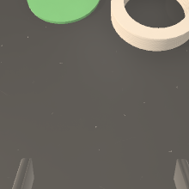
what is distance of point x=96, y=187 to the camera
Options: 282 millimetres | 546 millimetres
282 millimetres
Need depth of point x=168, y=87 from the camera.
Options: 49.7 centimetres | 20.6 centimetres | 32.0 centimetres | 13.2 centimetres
32.0 centimetres
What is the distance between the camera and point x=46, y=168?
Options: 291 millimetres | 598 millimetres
291 millimetres
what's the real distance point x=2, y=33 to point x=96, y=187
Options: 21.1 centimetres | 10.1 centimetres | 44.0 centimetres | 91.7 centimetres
21.1 centimetres
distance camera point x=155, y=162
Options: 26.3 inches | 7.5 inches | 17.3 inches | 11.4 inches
11.4 inches
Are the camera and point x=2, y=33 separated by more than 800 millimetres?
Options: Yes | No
No
